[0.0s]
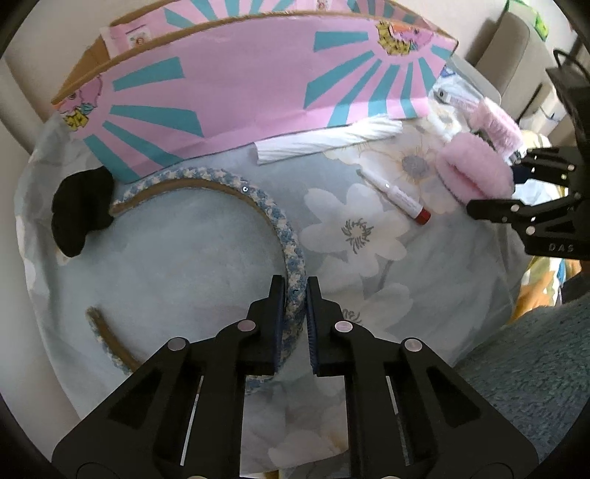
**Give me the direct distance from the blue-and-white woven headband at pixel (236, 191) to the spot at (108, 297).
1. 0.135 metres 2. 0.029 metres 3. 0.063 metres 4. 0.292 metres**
1. 0.135 metres

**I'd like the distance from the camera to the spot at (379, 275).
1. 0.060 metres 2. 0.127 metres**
2. 0.127 metres

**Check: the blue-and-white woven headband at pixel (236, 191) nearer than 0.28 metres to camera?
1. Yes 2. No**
1. Yes

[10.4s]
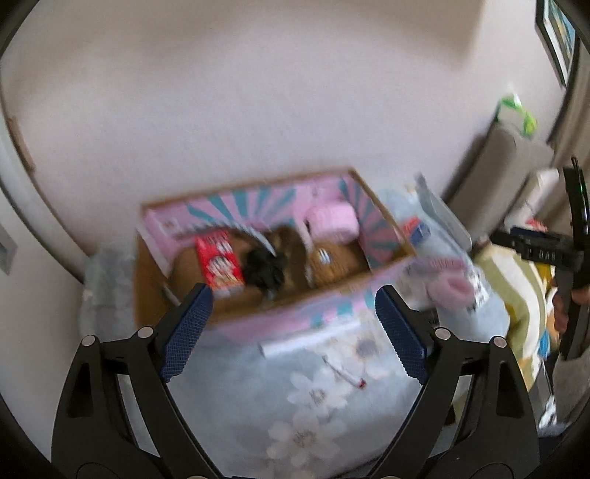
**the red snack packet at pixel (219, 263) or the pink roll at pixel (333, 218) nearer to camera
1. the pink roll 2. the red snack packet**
2. the red snack packet

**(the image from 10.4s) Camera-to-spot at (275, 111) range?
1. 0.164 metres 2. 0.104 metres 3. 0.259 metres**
3. 0.259 metres

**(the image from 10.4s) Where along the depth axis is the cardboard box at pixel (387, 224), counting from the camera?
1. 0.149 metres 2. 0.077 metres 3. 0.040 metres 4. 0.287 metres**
4. 0.287 metres

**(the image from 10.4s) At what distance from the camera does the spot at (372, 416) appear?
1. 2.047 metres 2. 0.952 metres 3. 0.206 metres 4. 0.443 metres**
3. 0.206 metres

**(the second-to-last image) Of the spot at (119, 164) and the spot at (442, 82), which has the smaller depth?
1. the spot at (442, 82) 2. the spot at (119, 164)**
2. the spot at (119, 164)

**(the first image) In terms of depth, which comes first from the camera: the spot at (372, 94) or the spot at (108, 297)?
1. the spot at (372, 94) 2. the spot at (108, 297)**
2. the spot at (108, 297)

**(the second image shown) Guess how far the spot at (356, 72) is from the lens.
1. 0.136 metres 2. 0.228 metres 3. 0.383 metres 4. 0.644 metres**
2. 0.228 metres

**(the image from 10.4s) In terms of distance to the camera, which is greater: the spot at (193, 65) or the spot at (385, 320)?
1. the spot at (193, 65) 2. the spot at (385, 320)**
1. the spot at (193, 65)

